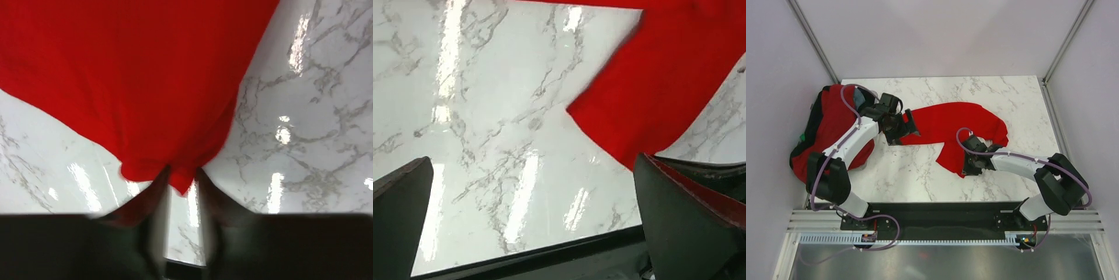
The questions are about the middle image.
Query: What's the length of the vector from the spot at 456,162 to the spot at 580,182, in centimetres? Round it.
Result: 14 cm
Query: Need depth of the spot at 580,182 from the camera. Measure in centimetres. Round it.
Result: 37 cm
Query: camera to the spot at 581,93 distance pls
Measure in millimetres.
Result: 303 mm
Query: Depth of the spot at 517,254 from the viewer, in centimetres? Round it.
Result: 40 cm
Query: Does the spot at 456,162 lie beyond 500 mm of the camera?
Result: no
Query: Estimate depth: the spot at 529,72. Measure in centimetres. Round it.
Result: 27 cm
